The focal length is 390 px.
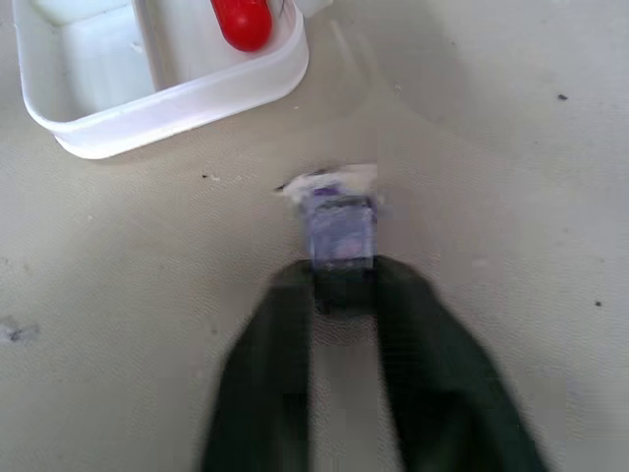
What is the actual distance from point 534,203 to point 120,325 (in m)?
0.12

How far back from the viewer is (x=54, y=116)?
12.0 centimetres

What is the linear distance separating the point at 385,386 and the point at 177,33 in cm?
12.8

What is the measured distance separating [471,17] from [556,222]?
0.07 metres

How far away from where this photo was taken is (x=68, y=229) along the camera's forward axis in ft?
0.38

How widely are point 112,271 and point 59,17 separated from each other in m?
0.10

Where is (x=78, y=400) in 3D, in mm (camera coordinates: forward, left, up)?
(101, 61, -44)

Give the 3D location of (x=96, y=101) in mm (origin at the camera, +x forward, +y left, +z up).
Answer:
(128, 71, 44)

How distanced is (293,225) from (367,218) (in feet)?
0.08

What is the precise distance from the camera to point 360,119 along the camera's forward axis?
0.388 feet

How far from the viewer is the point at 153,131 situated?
0.386ft

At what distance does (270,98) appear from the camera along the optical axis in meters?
0.12

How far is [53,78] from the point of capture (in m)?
0.13

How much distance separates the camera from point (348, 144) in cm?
11.6

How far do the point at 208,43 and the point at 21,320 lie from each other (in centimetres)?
10.3

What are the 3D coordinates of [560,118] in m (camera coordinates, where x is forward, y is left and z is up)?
(0.114, -0.075, 0.035)

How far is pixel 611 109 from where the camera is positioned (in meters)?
0.11

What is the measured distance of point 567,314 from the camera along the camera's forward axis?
0.10m
